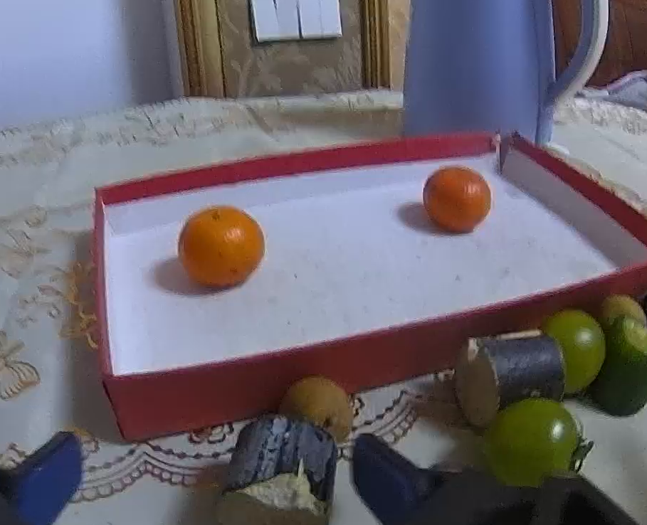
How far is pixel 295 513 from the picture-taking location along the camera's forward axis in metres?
0.135

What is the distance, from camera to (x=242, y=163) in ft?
1.137

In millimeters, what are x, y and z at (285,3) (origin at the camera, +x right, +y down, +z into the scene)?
(-50, -467, 876)

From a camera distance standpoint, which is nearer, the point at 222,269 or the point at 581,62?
the point at 222,269

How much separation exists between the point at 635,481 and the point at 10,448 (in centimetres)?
24.7

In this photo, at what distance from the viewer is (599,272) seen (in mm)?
301

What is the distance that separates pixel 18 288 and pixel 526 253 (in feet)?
1.006

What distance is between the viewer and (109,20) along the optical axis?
82.8 centimetres

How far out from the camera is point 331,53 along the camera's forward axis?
3.172ft

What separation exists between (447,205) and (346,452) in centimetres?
18.6

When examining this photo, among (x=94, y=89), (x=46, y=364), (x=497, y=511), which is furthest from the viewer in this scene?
(x=94, y=89)

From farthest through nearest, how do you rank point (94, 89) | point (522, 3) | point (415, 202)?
1. point (94, 89)
2. point (522, 3)
3. point (415, 202)

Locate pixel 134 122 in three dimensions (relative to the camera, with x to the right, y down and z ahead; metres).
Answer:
(-0.214, -0.168, 0.578)

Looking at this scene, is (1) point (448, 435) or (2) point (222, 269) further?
(2) point (222, 269)

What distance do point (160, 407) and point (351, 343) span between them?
73mm

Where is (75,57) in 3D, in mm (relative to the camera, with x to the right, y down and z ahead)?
(-425, -379, 826)

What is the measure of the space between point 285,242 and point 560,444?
0.660 ft

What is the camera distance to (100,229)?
27.9 cm

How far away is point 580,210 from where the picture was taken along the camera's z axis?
347 millimetres

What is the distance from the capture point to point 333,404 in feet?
0.581

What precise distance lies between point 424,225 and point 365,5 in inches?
30.57

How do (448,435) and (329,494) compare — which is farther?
(448,435)

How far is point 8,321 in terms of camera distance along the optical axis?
0.242 metres
